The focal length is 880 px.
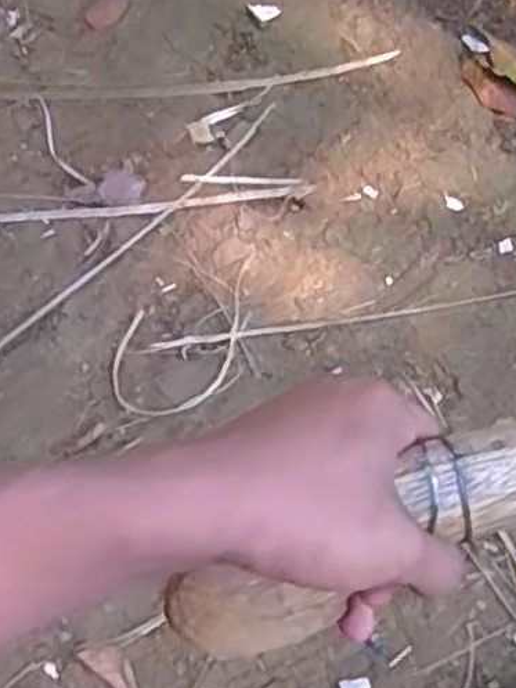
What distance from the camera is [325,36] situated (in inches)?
35.53

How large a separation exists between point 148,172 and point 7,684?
442 mm

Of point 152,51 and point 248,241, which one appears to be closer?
point 248,241

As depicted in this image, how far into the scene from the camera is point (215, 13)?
0.91 metres

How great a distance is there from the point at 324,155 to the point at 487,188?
0.16 metres

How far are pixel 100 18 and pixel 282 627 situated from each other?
2.342 feet

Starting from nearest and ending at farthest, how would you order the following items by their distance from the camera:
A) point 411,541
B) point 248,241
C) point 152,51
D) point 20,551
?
point 20,551 → point 411,541 → point 248,241 → point 152,51

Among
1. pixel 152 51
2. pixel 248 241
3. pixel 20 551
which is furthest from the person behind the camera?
pixel 152 51

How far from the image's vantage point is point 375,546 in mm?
301

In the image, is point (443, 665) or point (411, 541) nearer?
point (411, 541)

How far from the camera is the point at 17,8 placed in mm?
891

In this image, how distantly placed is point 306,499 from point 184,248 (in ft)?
1.71

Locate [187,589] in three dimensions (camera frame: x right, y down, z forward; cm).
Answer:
(-2.6, 9.0, 34.2)

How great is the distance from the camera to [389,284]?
0.78 metres

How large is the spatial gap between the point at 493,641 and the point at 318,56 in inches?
22.49

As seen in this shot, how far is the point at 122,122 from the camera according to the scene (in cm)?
84.4

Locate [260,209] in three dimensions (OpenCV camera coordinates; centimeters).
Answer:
(0.3, -12.6, 80.7)

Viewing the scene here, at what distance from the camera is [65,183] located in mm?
818

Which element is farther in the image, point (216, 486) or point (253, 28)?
point (253, 28)

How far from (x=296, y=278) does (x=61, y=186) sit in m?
0.24

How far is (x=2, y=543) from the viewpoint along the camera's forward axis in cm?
27.8

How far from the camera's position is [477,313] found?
772 millimetres

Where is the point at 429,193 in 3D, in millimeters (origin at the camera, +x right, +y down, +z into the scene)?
(164, -145, 826)
